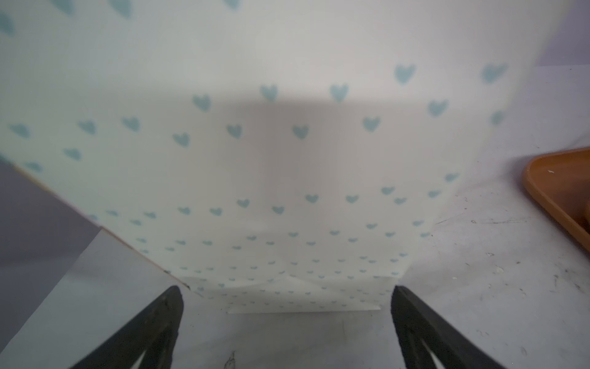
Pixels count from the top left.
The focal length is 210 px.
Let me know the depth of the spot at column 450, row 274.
15.2 centimetres
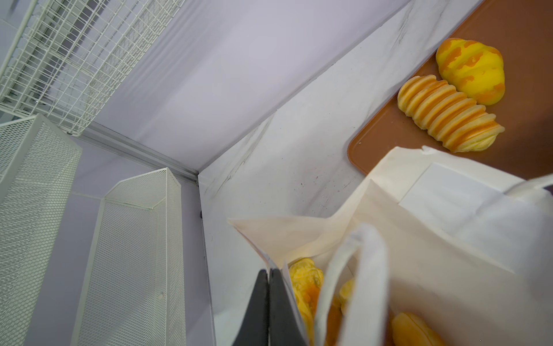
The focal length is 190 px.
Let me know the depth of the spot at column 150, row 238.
41.3 centimetres
